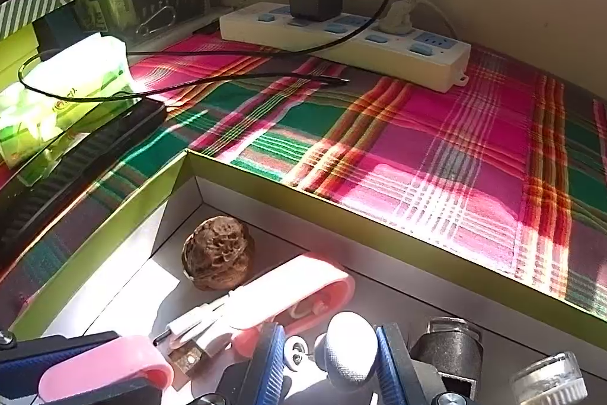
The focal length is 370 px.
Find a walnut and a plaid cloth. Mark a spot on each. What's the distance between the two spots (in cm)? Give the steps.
Walnut: pixel (218, 249), depth: about 13.4 cm
Plaid cloth: pixel (514, 171), depth: about 20.7 cm
Difference in the image plane: about 16.7 cm
Depth difference = 20.7 - 13.4 = 7.3 cm
Distance = sqrt(difference in the image plane^2 + depth difference^2) = sqrt(16.7^2 + 7.3^2) = 18.2 cm
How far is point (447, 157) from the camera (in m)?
0.209
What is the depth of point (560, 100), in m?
0.280
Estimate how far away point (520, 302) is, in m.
0.118
